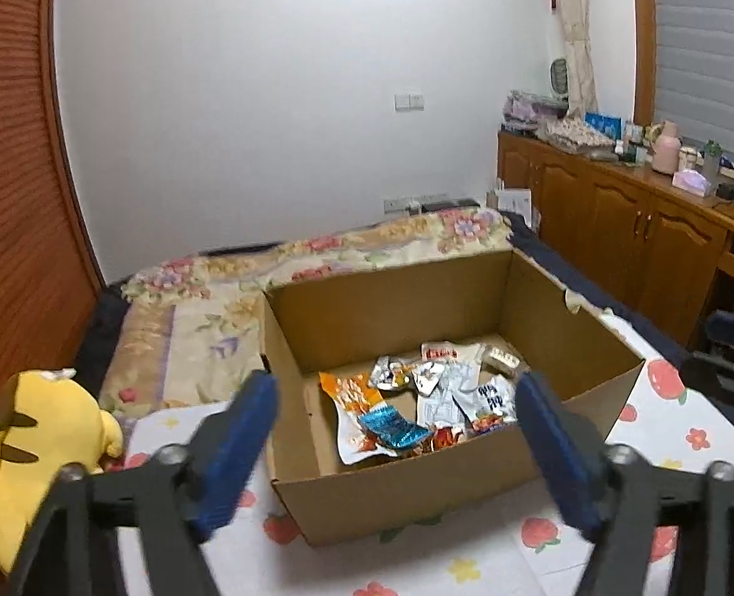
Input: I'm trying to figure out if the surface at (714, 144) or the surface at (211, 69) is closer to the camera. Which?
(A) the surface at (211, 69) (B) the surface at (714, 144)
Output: (B)
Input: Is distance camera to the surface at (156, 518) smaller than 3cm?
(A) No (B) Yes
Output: (A)
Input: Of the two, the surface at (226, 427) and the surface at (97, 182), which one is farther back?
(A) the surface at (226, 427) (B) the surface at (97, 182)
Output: (B)
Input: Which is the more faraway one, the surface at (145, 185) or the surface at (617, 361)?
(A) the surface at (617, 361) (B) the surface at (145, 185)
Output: (B)
